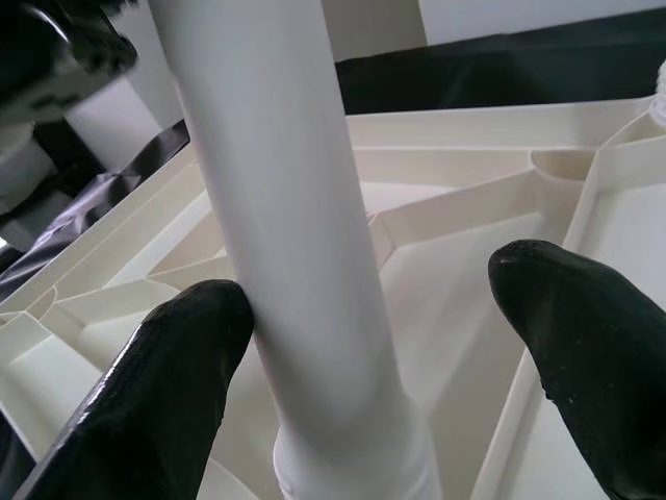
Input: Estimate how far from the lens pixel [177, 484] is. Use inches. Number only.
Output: 2.5
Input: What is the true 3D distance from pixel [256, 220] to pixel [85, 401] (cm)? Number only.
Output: 4.0
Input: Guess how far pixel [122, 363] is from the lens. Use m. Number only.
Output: 0.065
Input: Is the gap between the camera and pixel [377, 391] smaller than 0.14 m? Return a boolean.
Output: true
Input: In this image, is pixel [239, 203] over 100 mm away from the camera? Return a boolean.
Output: false
